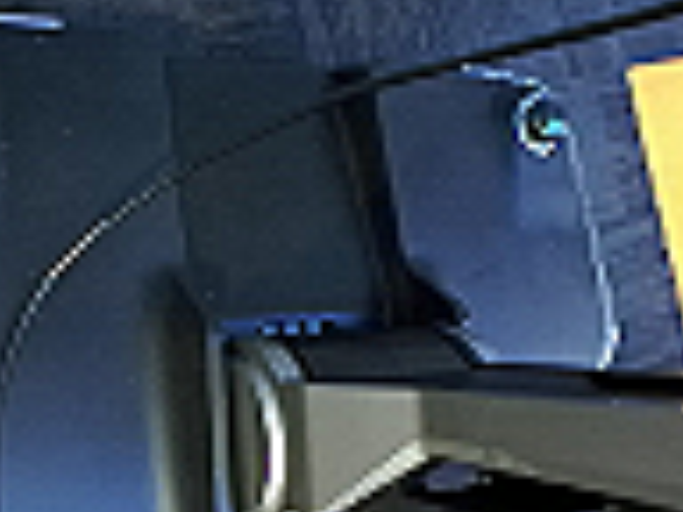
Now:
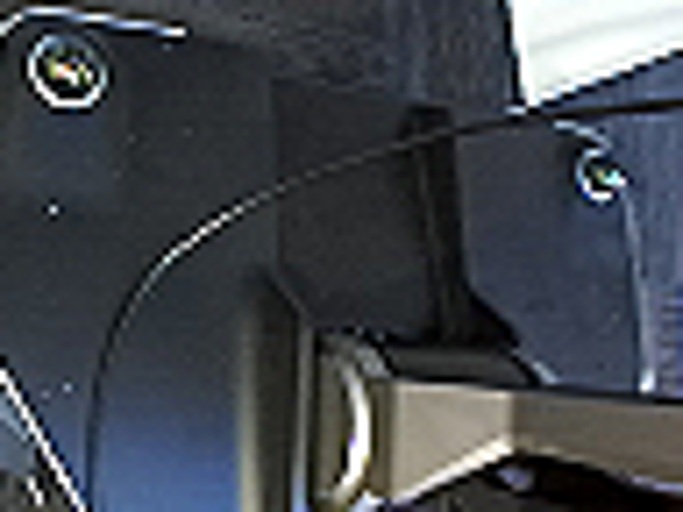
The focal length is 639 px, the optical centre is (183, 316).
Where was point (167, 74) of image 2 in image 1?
[40, 68]
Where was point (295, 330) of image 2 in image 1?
[202, 337]
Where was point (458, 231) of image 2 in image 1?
[388, 202]
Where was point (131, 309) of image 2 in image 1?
[17, 336]
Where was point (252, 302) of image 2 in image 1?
[158, 310]
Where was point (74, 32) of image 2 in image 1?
out of view
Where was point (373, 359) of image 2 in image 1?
[285, 361]
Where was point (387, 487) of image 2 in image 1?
[308, 505]
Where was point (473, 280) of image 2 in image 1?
[408, 253]
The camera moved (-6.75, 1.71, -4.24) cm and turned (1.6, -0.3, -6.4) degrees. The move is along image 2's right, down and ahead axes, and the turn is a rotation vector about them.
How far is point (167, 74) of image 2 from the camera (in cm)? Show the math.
In image 1: (40, 68)
Lens distortion: small
Corrected for the turn = (40, 68) rotated by (-1.6, 0.3, 6.4) degrees = (72, 75)
Parallax in x = 72 - 167 = -95 px
Pixels from centre = 72 - 183 = -111 px
Depth = (focal length · move right - pixels from centre · move ahead) / parallax = (639 · (-6.75) - (-111) · (-4.24)) / (-95) = (-4313.25 - 470.64) / (-95) = -4783.89 / (-95) = 50.4 cm
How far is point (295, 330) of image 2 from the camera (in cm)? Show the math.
In image 1: (202, 337)
Lens distortion: small
Corrected for the turn = (202, 337) rotated by (-1.6, 0.3, 6.4) degrees = (202, 357)
Parallax in x = 202 - 295 = -93 px
Pixels from centre = 202 - 183 = 19 px
Depth = (focal length · move right - pixels from centre · move ahead) / parallax = (639 · (-6.75) - 19 · (-4.24)) / (-93) = (-4313.25 - (-80.56)) / (-93) = -4232.69 / (-93) = 45.5 cm
